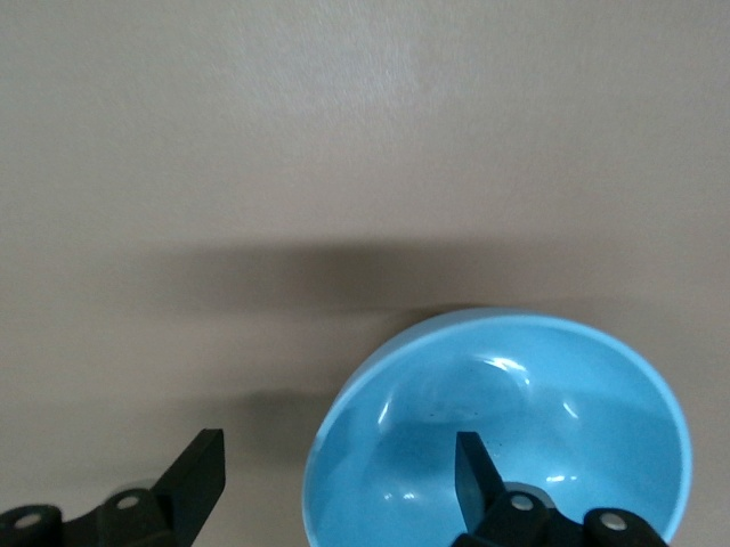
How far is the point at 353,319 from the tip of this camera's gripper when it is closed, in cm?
5.2

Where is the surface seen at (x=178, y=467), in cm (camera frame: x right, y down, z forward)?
(-5.4, 5.4, 12.5)

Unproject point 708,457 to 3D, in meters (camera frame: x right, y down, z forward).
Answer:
(0.164, 0.086, 0.211)

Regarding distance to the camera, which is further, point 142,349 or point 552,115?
point 142,349

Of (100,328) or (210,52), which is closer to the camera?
(210,52)

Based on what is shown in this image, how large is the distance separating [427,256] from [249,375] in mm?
95

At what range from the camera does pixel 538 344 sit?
0.544 ft

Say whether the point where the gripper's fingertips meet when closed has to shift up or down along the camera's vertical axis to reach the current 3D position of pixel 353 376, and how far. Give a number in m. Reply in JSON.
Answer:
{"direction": "up", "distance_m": 0.028}

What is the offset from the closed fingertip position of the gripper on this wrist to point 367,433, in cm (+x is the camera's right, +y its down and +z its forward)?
(1.0, 0.4, 2.4)

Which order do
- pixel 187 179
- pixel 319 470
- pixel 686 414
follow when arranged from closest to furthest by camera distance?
pixel 319 470 < pixel 187 179 < pixel 686 414

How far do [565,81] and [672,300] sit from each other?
0.105 metres

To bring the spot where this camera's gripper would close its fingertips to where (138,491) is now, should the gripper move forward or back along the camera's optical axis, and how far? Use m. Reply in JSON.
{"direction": "back", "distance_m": 0.053}

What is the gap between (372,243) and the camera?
7.24 inches

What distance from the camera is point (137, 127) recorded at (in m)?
0.172

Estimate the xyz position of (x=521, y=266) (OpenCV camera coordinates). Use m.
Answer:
(0.065, -0.005, 0.187)

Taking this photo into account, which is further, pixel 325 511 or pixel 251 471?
pixel 251 471

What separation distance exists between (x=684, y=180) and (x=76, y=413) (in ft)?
0.931

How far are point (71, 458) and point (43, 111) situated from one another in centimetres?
15.7

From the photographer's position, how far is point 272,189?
0.584ft

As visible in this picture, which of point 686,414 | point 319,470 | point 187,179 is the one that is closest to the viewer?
point 319,470

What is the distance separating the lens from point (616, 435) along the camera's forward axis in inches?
6.53

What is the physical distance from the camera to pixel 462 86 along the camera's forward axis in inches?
6.66

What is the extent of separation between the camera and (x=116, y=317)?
0.627ft

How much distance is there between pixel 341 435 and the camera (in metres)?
0.170

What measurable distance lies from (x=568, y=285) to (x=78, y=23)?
0.716 feet

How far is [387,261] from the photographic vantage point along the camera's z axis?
186 mm

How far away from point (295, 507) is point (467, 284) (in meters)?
0.138
